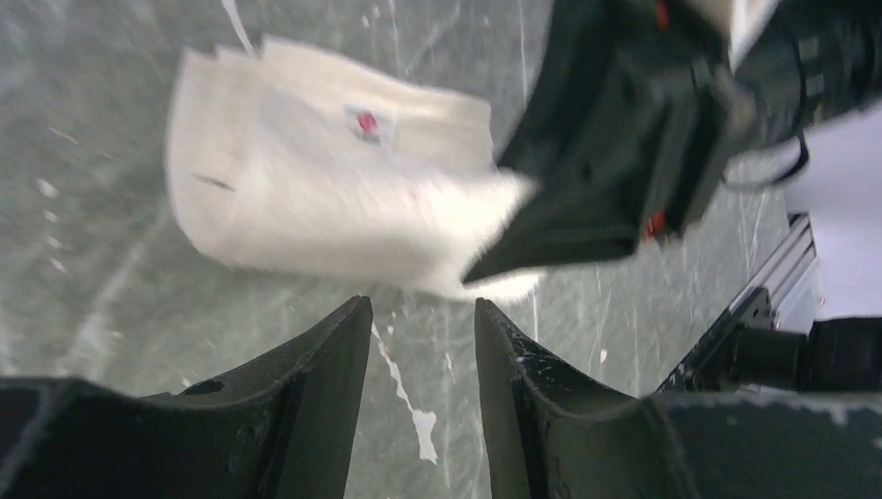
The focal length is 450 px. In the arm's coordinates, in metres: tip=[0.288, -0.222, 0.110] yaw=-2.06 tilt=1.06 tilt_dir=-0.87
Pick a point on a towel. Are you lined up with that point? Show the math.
Towel: at (322, 120)
Going straight down, the gripper lands at: (316, 293)
Gap right in the image ≈ -0.008 m
Gap up in the image ≈ 0.084 m
Image right, in the arm's axes = (cos(yaw), sin(yaw)) = (cos(-2.06), sin(-2.06)) = (-0.470, -0.883)
Image up, in the arm's axes = (-sin(yaw), cos(yaw)) = (0.883, -0.470)
Move = gap right × image right + gap up × image up = -0.008 × (-0.470, -0.883) + 0.084 × (0.883, -0.470) = (0.078, -0.032) m
Target = tip + move = (0.288, -0.222) + (0.078, -0.032) = (0.366, -0.254) m
Length of the move = √(0.078² + (-0.032)²) = 0.084 m
Lined up (within 0.02 m)? 0.084 ≥ 0.02, so no
